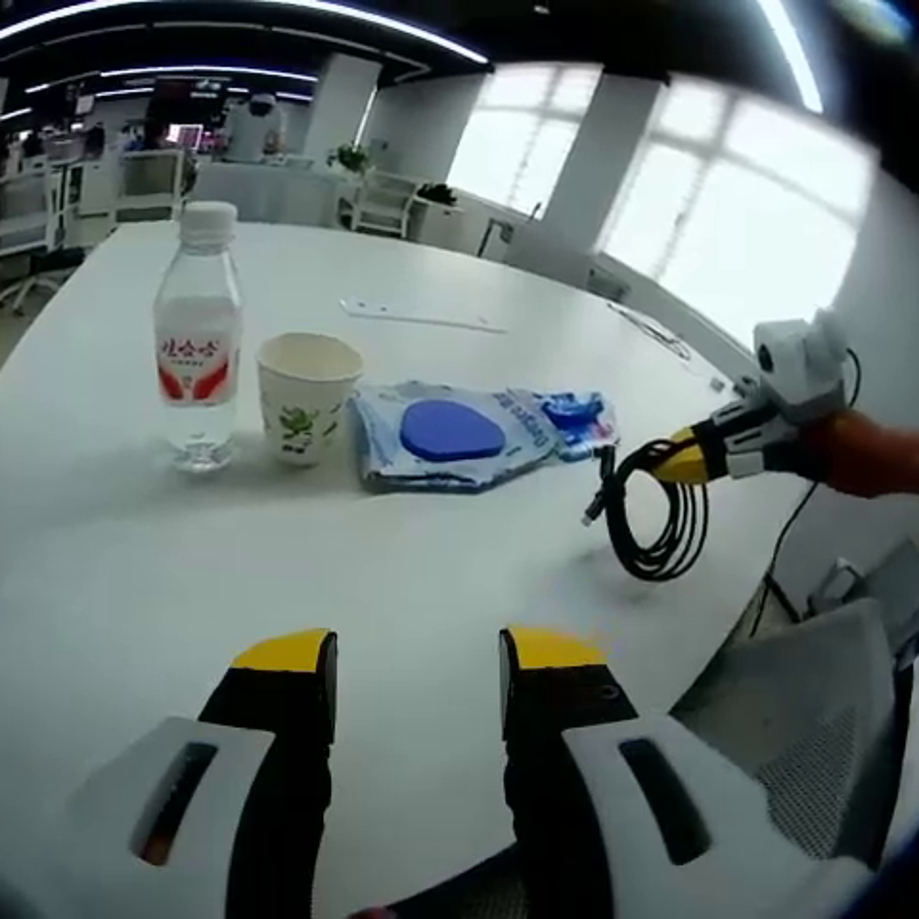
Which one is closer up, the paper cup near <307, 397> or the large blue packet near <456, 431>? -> paper cup
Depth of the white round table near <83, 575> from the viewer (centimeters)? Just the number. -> 16.7
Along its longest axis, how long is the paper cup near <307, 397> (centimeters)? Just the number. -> 9.5
